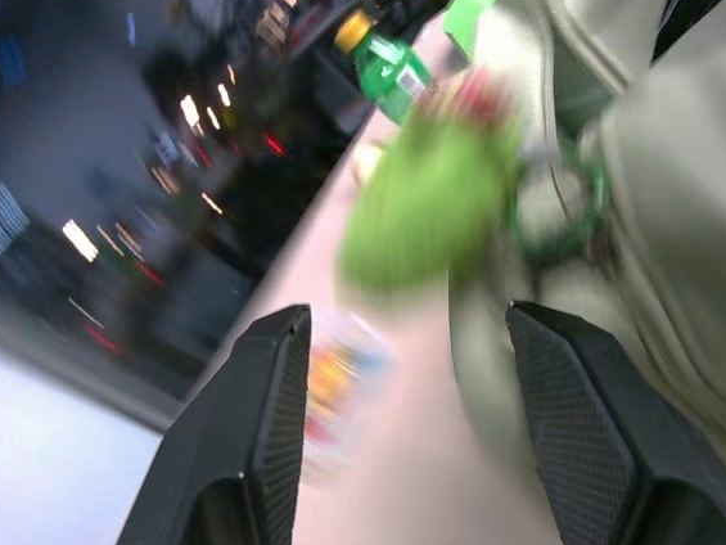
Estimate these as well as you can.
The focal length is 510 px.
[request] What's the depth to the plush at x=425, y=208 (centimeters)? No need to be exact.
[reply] Roughly 10 centimeters.
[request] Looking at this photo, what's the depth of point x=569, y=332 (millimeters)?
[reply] 79 millimeters.
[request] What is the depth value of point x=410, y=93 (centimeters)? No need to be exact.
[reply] Around 52 centimeters.
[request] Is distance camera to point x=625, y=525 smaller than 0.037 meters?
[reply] No
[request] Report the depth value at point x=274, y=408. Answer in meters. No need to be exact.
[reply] About 0.07 meters from the camera.
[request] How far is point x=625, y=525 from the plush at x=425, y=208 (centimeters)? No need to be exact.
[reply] Roughly 6 centimeters in a straight line.
